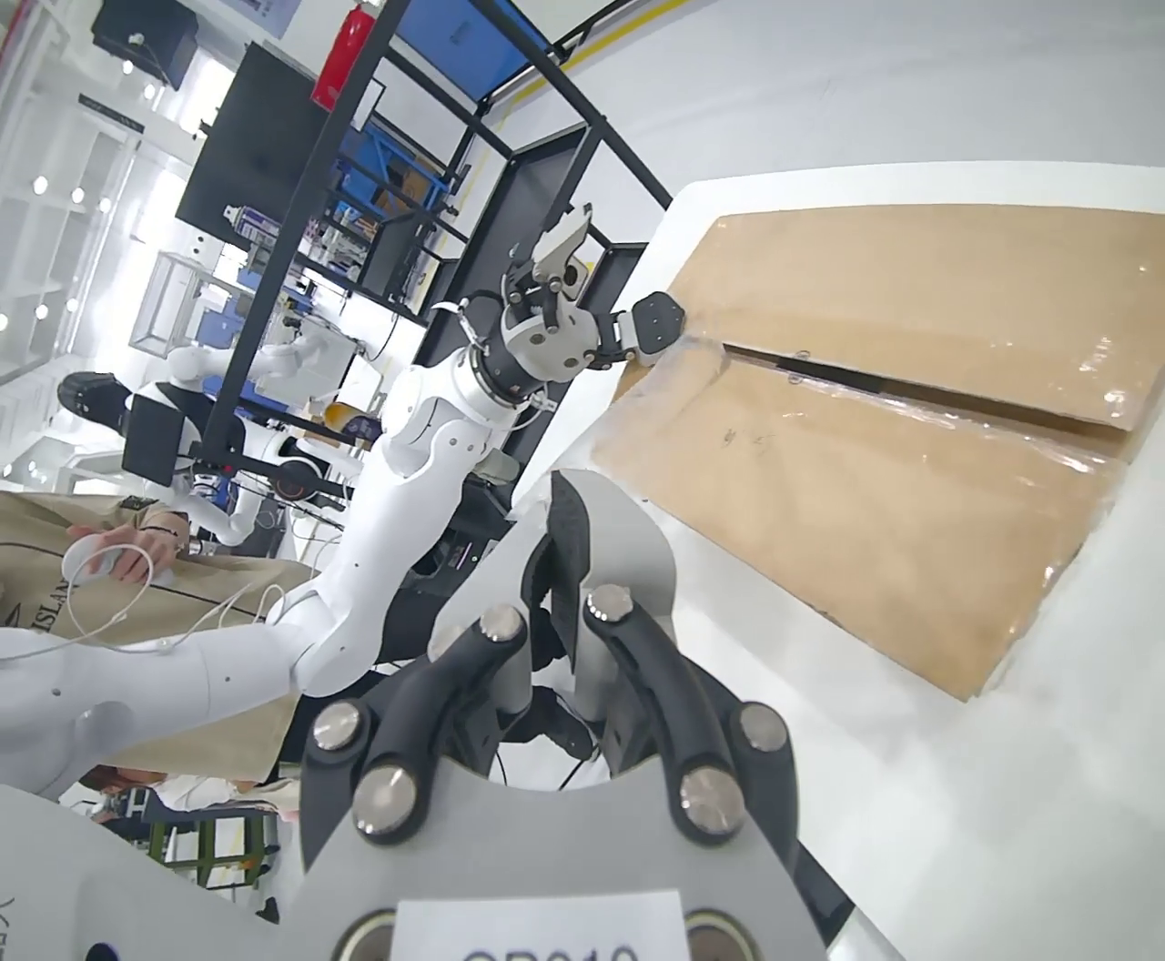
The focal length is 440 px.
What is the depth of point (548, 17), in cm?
249.3
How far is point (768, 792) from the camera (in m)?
0.061
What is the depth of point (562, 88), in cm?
65.3
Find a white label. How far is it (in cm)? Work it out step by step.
Pixel: (616, 925)
Edge pixels: (395, 925), (683, 925)
Size in the image = 683 − 395 = 288 px
True size ≈ 3.2 cm
Depth = focal length × true size ÷ size in the image = 440 × 3.2 ÷ 288 = 4.9 cm
